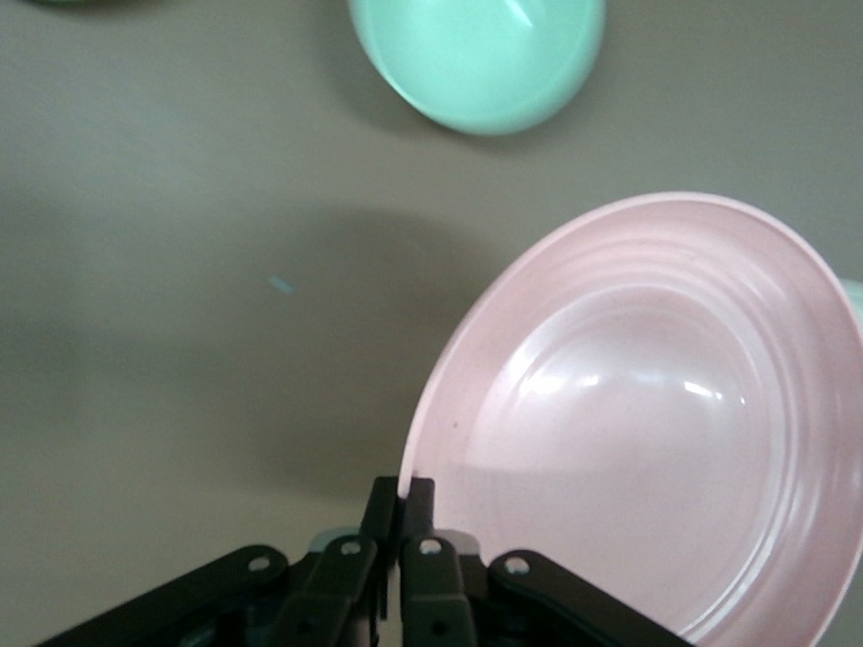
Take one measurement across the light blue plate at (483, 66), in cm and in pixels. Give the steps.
Real size ≈ 12.3 cm
Opposite edges: (376, 67), (591, 67)
Size in the image = 591 − 376 = 215 px
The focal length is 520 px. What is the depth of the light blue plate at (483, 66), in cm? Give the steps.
Depth = focal length × real size / size in the image = 520 × 12.3 / 215 = 29.7 cm
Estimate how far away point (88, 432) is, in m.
0.36
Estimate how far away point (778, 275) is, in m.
0.18
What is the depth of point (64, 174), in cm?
32.8
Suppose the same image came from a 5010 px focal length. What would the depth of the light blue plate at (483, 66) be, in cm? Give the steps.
Depth = focal length × real size / size in the image = 5010 × 12.3 / 215 = 286.6 cm
